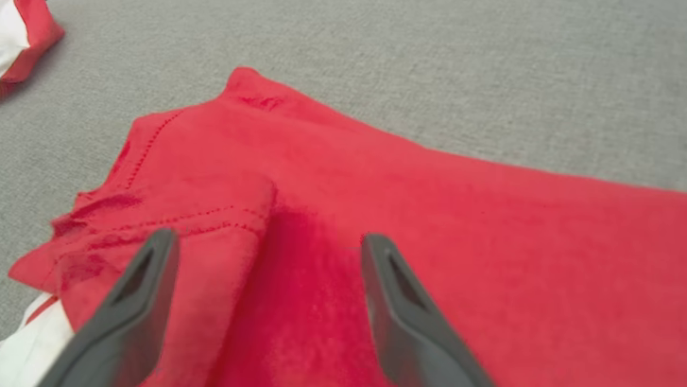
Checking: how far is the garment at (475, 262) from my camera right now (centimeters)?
12.7 cm.
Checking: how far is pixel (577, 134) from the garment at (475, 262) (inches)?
3.4 in.
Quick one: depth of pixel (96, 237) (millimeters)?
141 mm.
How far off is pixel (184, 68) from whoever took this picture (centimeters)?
27.3 cm.
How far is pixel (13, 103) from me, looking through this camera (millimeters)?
289 mm.
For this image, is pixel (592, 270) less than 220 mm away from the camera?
Yes.
